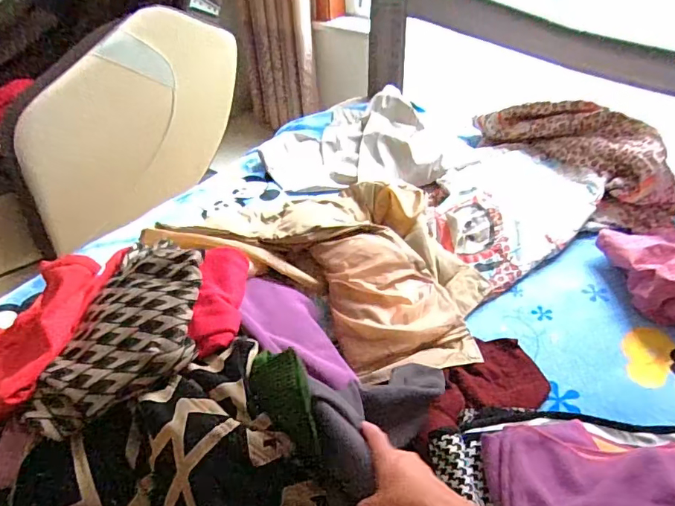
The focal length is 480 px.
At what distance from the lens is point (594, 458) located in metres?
0.590

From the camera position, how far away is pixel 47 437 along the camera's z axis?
581mm

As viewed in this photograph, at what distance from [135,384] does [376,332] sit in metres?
0.372

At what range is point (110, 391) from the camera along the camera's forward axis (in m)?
0.577

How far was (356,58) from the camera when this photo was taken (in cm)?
215.0

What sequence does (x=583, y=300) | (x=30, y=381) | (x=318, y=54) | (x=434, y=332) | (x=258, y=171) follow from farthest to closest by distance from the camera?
1. (x=318, y=54)
2. (x=258, y=171)
3. (x=583, y=300)
4. (x=434, y=332)
5. (x=30, y=381)

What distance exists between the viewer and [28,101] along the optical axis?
1.175m

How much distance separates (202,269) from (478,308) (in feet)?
1.647

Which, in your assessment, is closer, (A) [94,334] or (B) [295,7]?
(A) [94,334]

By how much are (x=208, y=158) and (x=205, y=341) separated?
1.164 m

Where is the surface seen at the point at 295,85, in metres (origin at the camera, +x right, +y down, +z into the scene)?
(-0.185, -0.744, 2.132)

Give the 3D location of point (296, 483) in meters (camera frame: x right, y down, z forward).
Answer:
(-0.045, 0.252, 0.524)

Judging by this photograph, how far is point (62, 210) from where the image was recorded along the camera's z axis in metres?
1.332

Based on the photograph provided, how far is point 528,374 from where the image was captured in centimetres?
78.3

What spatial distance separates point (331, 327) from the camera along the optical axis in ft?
2.682

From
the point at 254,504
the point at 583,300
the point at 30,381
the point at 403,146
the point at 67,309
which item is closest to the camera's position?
the point at 254,504

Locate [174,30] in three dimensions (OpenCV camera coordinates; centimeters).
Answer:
(-47.6, -65.1, 139.6)

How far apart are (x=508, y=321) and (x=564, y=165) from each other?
0.482 m

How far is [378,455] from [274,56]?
199.2 centimetres

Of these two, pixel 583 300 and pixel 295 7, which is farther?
pixel 295 7

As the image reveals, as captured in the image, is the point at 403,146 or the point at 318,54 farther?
the point at 318,54

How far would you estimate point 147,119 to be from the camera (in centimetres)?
142.8

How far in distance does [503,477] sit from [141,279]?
0.541 metres
